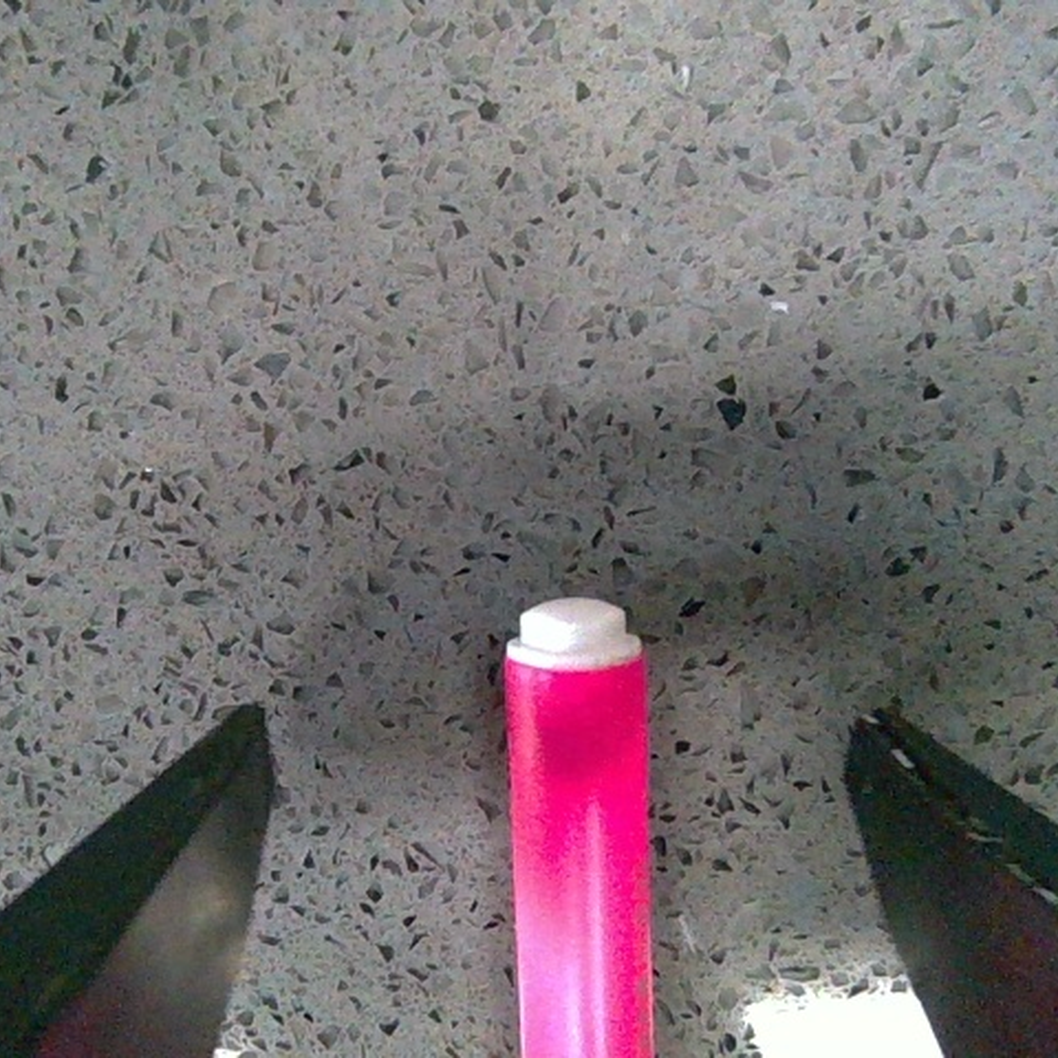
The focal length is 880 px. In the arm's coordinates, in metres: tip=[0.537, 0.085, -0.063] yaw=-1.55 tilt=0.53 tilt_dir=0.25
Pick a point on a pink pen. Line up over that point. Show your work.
Pink pen: at (576, 673)
Going straight down, the gripper lands at: (541, 736)
Offset right in the image ≈ 0.003 m
Offset up in the image ≈ 0.009 m
Image right, in the arm's axes = (cos(yaw), sin(yaw)) = (cos(-1.55), sin(-1.55)) = (0.021, -1.000)
Image up, in the arm's axes = (-sin(yaw), cos(yaw)) = (1.000, 0.021)
Move = offset right * image right + offset up * image up = 0.003 * (0.021, -1.000) + 0.009 * (1.000, 0.021) = (0.009, -0.003) m
New position = tip + move = (0.537, 0.085) + (0.009, -0.003) = (0.546, 0.082) m
Distance to move = sqrt(0.009^2 + (-0.003)^2) = 0.009 m
Lined up to begin with (within 0.02 m)? 0.009 < 0.02, so yes
